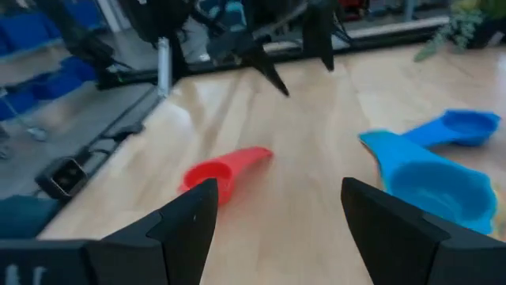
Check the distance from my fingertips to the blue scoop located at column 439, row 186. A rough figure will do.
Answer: 167 mm
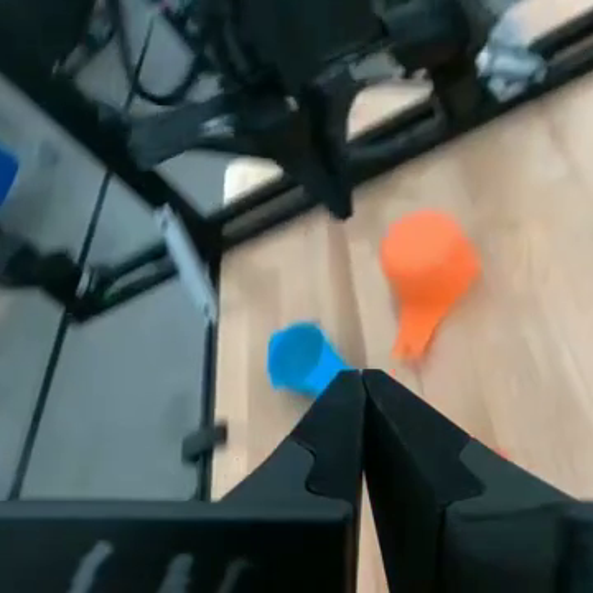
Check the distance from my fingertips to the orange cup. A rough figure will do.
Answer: 377 mm
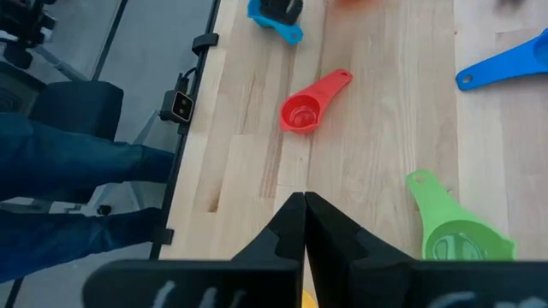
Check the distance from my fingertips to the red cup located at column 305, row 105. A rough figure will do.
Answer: 325 mm
